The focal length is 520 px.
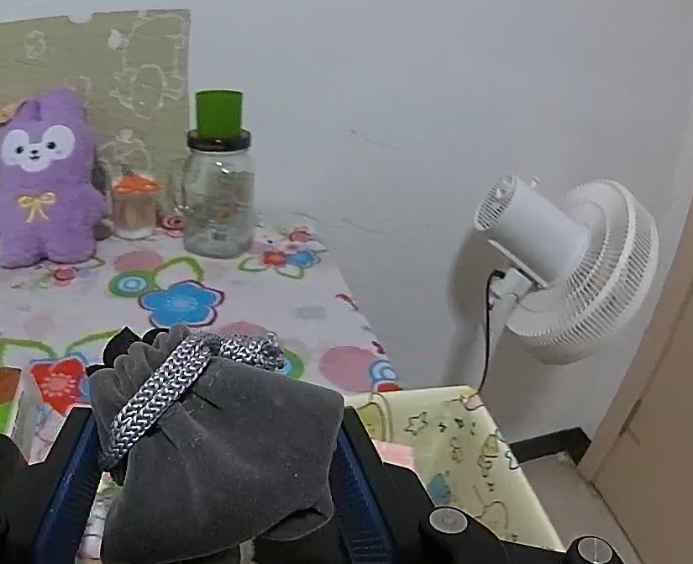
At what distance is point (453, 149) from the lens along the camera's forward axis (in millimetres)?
777

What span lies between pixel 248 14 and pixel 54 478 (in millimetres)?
642

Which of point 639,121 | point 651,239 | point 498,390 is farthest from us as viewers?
point 498,390

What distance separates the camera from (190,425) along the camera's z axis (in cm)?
9.7

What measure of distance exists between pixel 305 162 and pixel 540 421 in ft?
3.092

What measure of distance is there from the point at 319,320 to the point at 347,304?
46mm

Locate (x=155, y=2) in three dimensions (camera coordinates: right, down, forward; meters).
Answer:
(-0.218, -0.353, 0.548)

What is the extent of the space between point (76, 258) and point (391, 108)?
0.472m

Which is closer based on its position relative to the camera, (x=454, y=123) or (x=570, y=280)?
(x=570, y=280)

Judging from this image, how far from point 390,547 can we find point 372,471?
0.80 inches

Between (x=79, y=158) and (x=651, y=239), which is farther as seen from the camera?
(x=651, y=239)

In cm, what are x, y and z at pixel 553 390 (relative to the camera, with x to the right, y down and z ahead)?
(52.3, 25.6, 119.5)

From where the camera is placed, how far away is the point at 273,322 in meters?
0.485

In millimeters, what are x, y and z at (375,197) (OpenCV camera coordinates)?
(45, -125, 775)

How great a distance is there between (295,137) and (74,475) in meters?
0.654

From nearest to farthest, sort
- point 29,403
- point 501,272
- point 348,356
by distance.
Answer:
point 29,403
point 348,356
point 501,272

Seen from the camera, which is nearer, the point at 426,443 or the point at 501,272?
the point at 426,443

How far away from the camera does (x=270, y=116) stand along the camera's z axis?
2.193ft

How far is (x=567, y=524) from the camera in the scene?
45.92 inches

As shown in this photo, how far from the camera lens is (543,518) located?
0.677 feet

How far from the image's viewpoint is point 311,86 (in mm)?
665

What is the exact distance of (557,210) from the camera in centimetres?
69.6

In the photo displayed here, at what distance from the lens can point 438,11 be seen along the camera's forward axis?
0.665 meters
